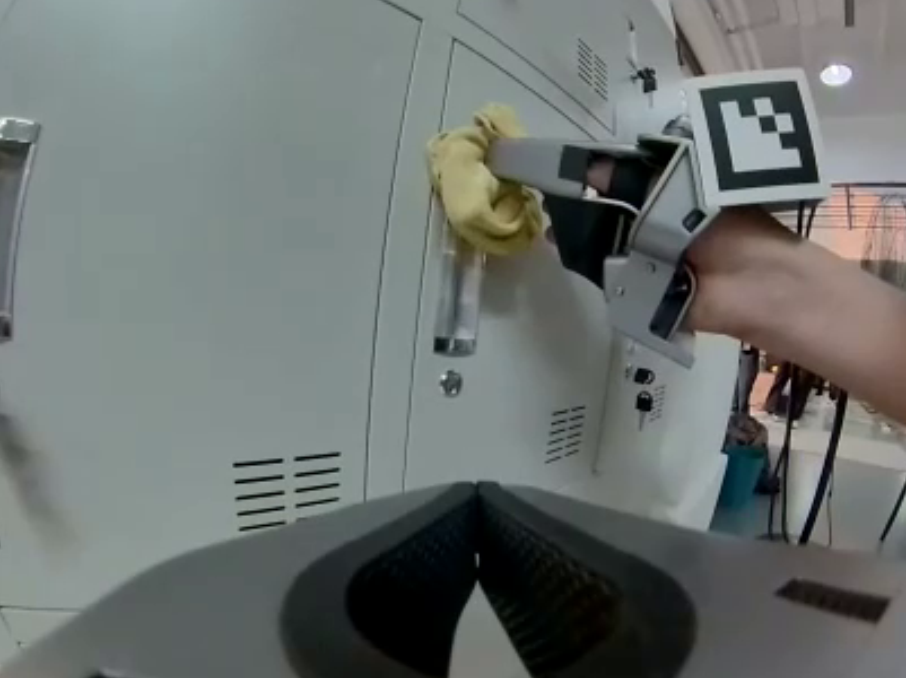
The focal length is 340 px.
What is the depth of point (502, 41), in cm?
26.5
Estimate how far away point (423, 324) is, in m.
0.243
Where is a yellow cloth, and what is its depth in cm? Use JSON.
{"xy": [493, 213], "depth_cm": 21.7}
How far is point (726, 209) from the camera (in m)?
0.144
